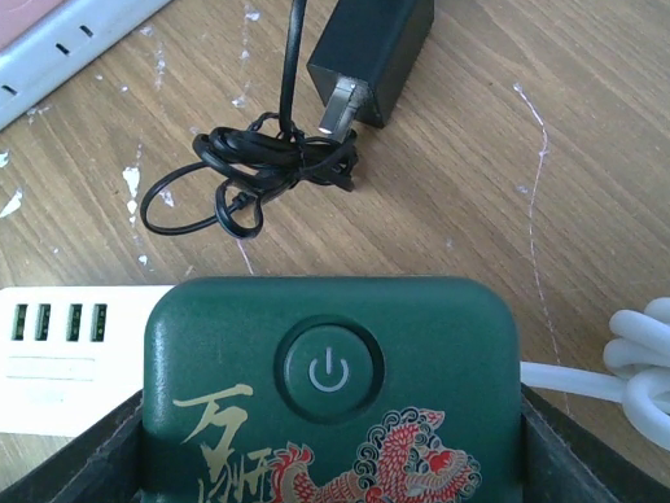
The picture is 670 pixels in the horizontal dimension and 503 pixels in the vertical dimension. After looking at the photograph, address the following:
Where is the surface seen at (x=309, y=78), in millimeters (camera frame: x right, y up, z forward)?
(-10, 70, 202)

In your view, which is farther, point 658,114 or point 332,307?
point 658,114

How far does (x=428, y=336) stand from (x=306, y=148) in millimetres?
102

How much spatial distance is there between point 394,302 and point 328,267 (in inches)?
4.54

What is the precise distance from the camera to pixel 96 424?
7.2 cm

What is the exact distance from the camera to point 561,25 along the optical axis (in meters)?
0.19

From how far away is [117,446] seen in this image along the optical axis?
6.7 centimetres

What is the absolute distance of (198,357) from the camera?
0.236ft

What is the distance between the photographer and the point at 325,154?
16.8 centimetres

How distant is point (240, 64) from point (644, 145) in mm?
156

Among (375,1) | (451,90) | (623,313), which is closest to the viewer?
(623,313)

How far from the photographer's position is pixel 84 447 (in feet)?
0.22

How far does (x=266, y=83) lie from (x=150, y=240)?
79mm

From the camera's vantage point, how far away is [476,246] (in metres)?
0.18

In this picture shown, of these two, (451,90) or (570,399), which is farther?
(451,90)

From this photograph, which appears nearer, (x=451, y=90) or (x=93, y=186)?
(x=451, y=90)

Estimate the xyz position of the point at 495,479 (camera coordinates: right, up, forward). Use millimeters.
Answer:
(22, -31, 71)

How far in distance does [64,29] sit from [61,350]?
13.0cm

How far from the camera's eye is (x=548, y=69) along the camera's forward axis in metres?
0.18

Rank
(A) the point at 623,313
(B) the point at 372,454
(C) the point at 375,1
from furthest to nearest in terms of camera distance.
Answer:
(C) the point at 375,1, (A) the point at 623,313, (B) the point at 372,454

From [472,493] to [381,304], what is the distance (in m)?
0.03

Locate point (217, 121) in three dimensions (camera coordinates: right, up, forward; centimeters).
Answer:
(-4.9, 5.4, 20.7)

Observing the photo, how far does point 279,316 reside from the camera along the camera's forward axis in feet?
0.24
